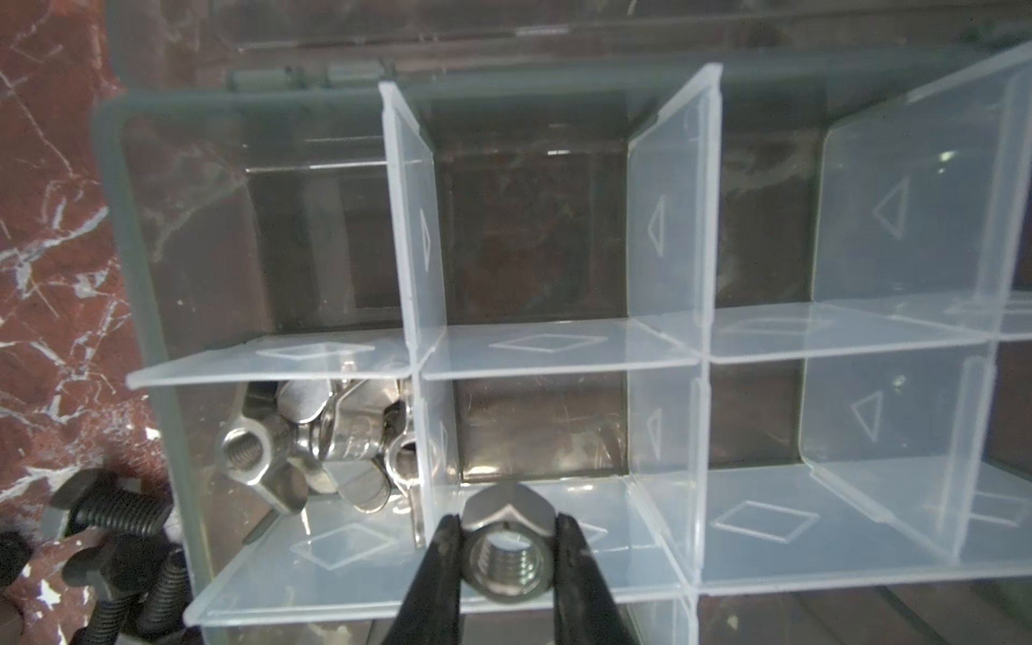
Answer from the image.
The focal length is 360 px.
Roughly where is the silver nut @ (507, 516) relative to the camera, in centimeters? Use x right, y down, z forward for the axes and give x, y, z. (0.1, 4.3, 8.8)
